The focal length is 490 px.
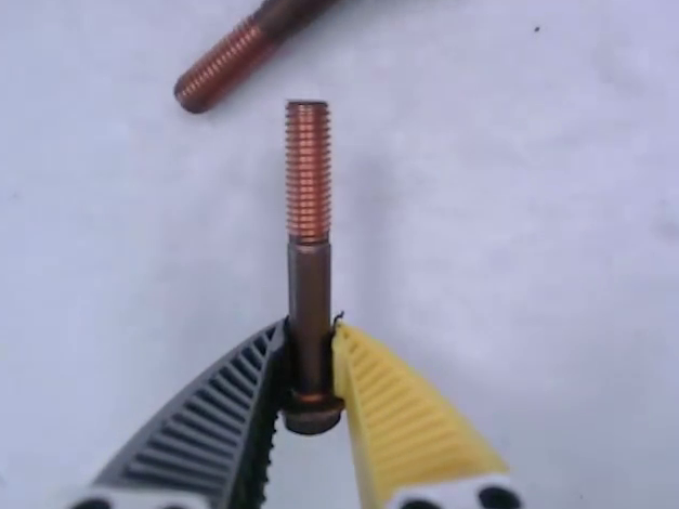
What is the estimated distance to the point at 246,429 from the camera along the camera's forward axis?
90 millimetres

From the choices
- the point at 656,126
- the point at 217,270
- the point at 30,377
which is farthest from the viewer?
the point at 30,377

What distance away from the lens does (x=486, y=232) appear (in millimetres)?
138

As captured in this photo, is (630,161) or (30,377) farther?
(30,377)

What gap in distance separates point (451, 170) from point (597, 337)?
0.216 ft

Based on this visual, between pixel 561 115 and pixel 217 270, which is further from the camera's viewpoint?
pixel 217 270

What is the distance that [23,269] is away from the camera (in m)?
0.167

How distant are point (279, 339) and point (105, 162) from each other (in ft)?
0.262

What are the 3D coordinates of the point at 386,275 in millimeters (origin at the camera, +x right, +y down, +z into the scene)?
(14, 6, 148)

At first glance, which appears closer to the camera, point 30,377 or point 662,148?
point 662,148

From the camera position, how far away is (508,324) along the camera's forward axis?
0.483 feet

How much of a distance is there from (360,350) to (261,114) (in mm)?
69

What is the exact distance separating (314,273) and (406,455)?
4.5 cm

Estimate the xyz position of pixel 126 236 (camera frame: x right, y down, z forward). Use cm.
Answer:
(-6.8, -0.6, 15.7)

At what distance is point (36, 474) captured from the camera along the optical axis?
8.27 inches

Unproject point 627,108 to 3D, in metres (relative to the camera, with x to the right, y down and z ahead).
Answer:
(0.070, -0.035, 0.120)

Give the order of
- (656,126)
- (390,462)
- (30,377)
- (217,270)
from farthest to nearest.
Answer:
(30,377)
(217,270)
(656,126)
(390,462)

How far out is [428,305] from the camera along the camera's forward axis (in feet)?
0.490

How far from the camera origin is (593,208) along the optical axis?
0.426ft

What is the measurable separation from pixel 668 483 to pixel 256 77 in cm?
18.0

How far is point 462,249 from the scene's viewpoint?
0.141 meters

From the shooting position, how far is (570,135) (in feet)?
0.408

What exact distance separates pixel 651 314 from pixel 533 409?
0.150ft
